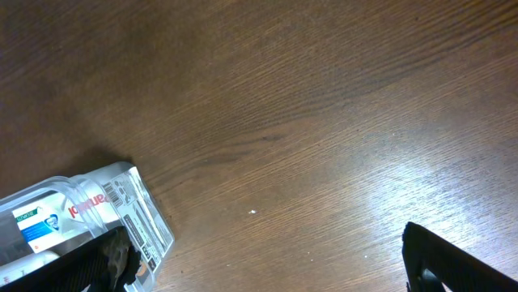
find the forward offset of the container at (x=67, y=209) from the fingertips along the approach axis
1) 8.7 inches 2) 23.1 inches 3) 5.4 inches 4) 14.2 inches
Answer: 3
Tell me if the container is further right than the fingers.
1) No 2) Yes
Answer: 1
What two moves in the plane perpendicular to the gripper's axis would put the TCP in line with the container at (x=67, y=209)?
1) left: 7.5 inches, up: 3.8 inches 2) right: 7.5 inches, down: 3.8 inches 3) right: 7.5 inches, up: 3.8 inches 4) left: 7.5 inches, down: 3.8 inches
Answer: 4
